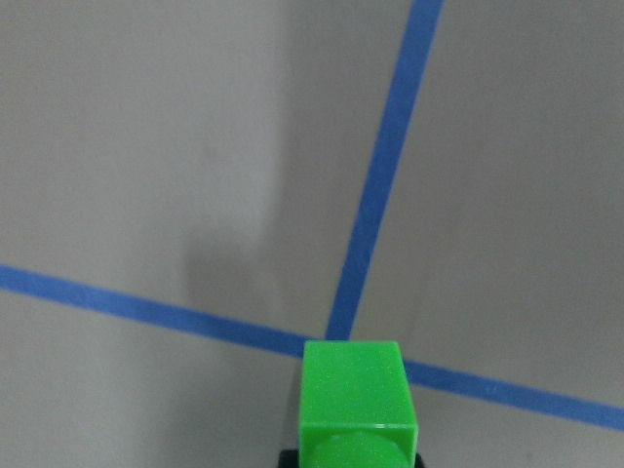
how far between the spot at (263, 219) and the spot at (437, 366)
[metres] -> The distance is about 0.091 m.
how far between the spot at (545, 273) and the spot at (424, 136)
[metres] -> The distance is about 0.071 m.
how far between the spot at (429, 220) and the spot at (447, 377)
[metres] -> The distance is about 0.066 m.
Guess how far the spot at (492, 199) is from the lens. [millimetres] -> Approximately 167 mm.
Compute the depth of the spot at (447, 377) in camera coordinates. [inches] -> It's about 7.2 in away.
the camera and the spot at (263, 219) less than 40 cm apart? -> yes
